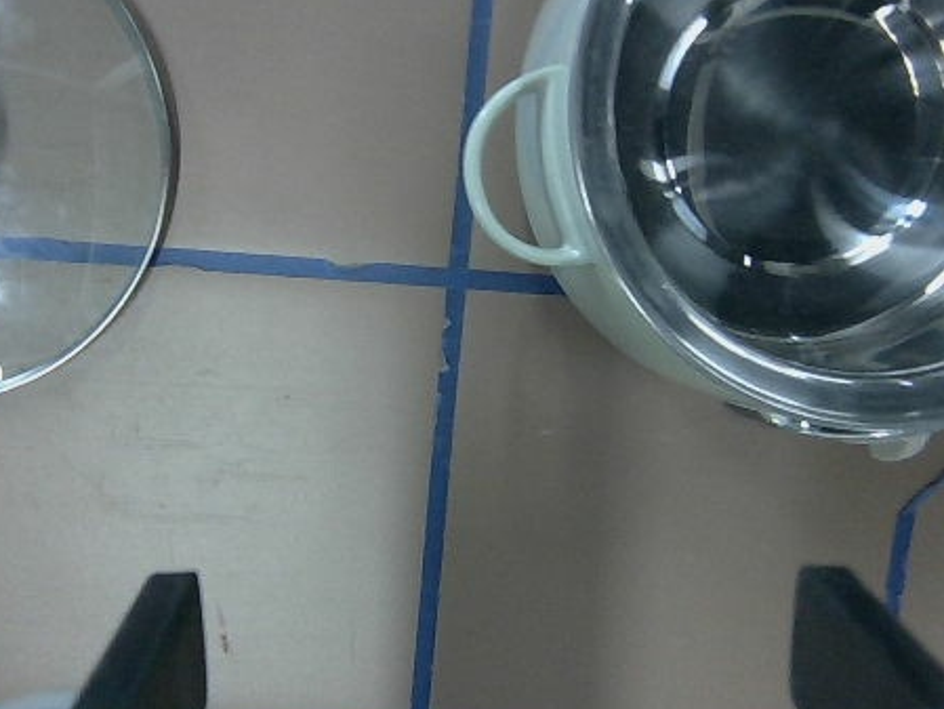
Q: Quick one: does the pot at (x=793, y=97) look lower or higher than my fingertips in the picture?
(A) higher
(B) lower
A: (A)
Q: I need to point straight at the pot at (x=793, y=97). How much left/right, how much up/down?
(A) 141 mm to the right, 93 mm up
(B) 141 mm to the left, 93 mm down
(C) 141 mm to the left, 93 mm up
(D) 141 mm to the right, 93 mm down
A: (A)
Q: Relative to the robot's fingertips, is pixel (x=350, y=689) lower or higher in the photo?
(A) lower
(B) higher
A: (A)
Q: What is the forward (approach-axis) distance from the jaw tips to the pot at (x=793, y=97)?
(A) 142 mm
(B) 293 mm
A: (B)
